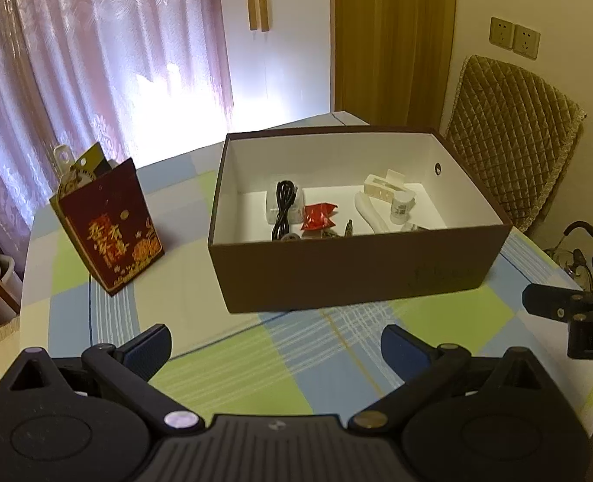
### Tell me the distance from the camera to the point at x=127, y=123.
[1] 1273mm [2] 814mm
1

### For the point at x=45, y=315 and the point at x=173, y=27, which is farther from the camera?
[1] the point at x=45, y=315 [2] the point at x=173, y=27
2

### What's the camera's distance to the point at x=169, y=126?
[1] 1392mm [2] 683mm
1

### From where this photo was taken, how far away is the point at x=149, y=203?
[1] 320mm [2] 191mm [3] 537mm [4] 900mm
3

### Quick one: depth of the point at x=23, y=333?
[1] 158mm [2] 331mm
2

